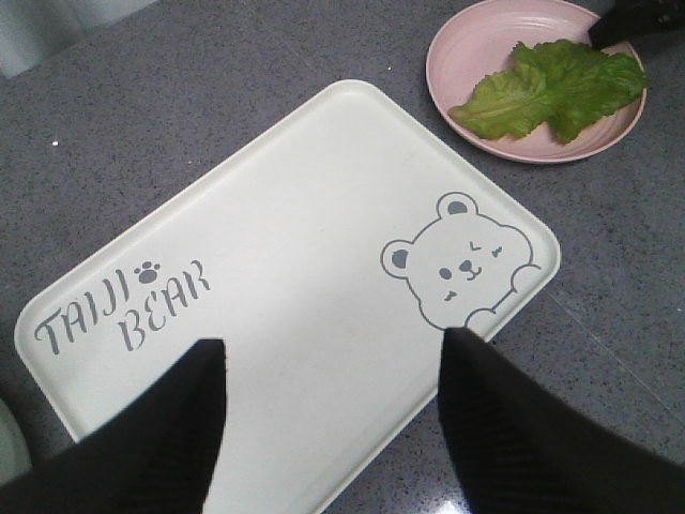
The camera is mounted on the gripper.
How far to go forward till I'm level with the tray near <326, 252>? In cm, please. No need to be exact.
Around 30 cm to go.

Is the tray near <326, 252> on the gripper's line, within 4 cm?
Nope

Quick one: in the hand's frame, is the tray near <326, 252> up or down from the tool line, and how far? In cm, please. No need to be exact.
Go 10 cm down.

